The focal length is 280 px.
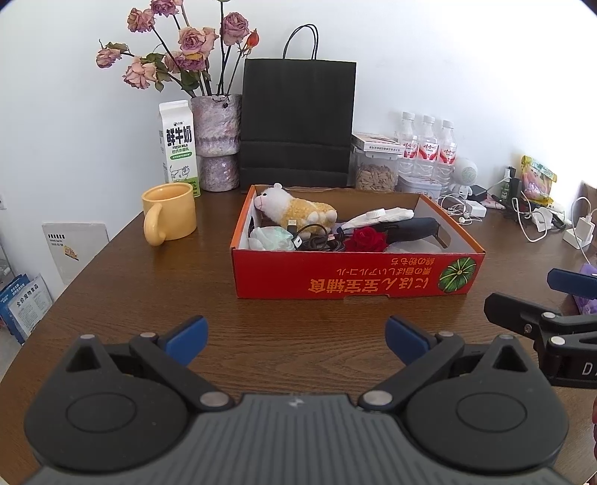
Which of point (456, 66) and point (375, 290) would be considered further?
point (456, 66)

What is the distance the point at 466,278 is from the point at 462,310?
0.142ft

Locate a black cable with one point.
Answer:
(317, 239)

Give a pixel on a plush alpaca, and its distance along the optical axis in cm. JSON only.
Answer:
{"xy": [295, 211], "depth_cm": 41.7}

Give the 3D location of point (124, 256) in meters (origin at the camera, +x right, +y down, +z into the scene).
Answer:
(-0.286, 0.011, 0.400)

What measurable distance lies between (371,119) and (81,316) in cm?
74.5

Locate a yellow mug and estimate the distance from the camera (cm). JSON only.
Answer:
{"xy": [170, 213], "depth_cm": 42.2}

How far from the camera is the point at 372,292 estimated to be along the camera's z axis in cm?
33.1

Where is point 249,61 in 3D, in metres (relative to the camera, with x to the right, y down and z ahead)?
(-0.106, -0.418, 0.511)

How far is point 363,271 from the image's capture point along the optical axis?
312 millimetres

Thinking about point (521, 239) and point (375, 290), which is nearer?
point (375, 290)

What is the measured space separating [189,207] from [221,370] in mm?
302

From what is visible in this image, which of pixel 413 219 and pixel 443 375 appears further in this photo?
pixel 413 219

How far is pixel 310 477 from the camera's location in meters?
0.037

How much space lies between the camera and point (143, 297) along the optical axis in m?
0.321

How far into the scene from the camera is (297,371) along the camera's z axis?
0.245 m

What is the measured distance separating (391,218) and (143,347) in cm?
36.1

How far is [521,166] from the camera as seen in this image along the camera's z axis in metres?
0.660

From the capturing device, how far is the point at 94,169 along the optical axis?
731mm

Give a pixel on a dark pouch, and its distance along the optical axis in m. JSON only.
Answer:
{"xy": [407, 228], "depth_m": 0.357}

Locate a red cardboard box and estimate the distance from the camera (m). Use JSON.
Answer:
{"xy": [351, 278], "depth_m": 0.317}

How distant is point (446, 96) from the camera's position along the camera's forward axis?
23.82 inches
